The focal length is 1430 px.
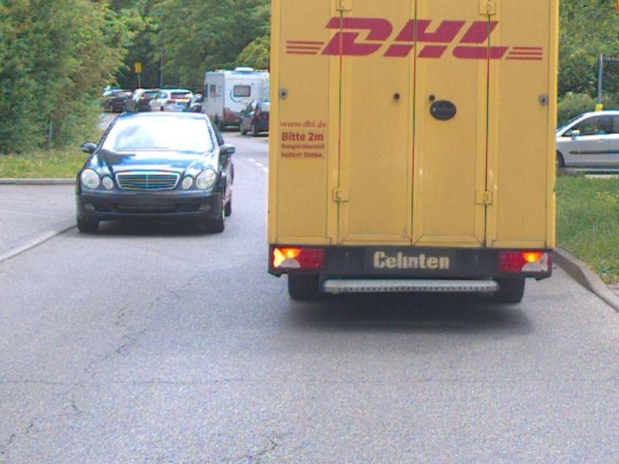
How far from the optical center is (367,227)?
10176mm

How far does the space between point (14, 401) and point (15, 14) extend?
74.7 feet

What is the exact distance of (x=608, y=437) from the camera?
679 centimetres

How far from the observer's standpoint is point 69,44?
30.7 metres

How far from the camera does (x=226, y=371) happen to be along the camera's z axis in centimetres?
858

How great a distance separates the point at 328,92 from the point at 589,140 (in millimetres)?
25826

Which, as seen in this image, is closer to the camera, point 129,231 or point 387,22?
point 387,22

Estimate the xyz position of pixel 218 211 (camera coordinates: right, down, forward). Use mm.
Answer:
(-1126, -251, 18154)

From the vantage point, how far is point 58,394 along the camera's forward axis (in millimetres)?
7959

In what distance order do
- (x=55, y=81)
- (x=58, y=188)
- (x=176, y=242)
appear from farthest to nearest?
(x=55, y=81) > (x=58, y=188) > (x=176, y=242)

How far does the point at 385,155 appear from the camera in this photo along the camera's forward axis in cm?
1010

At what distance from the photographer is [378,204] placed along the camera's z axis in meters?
10.2

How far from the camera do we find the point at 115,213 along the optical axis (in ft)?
58.8

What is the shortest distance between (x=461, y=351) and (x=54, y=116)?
26.1 m

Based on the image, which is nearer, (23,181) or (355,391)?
(355,391)

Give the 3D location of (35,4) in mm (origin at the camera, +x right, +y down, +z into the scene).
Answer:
(-5552, -4434, 29761)

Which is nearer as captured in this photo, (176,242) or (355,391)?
(355,391)

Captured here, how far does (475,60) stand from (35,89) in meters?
21.1

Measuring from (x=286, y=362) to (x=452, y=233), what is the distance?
1802mm

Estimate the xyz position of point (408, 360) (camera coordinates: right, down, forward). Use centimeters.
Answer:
(61, 75, 883)

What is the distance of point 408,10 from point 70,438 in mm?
4293

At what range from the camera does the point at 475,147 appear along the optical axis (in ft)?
33.0

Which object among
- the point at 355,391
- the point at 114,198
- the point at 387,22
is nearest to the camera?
the point at 355,391
